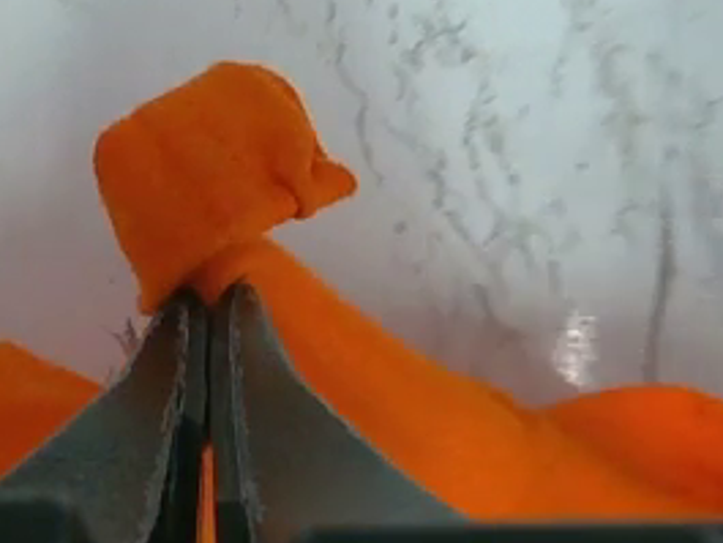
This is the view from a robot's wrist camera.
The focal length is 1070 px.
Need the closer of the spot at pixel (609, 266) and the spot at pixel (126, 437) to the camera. spot at pixel (126, 437)
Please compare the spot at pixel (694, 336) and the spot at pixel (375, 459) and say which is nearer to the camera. spot at pixel (375, 459)
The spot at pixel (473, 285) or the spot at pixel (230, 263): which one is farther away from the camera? spot at pixel (473, 285)
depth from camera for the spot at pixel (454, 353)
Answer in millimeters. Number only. 375
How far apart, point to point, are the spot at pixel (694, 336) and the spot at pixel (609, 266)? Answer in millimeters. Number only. 45
